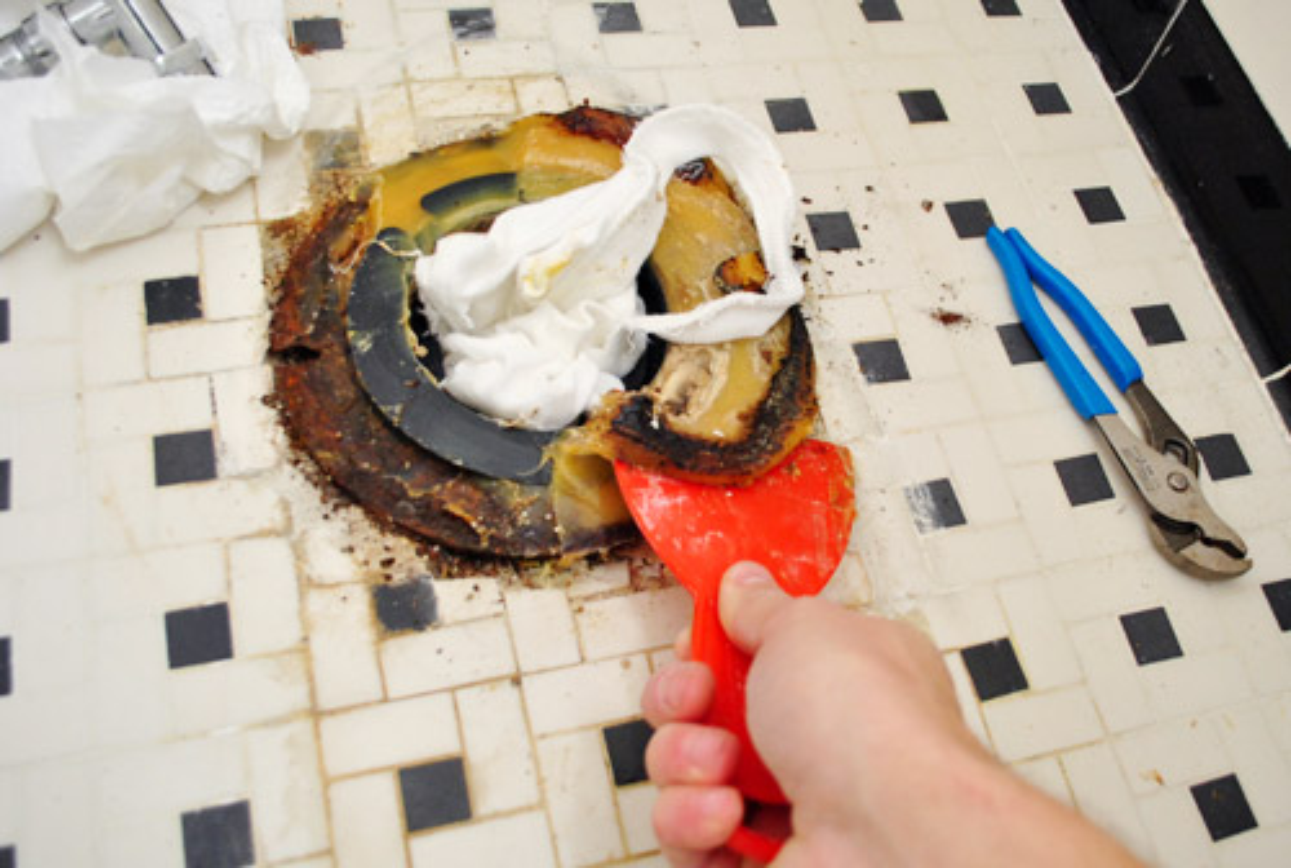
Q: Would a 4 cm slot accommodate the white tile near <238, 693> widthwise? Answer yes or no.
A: Yes
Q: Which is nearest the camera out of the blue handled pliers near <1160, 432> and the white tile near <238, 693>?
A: white tile
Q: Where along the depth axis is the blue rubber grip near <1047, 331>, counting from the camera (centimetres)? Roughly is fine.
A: 74
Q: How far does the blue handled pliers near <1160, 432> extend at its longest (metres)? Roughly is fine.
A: 0.19
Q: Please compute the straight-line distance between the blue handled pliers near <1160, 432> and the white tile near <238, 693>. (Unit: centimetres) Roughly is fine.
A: 42
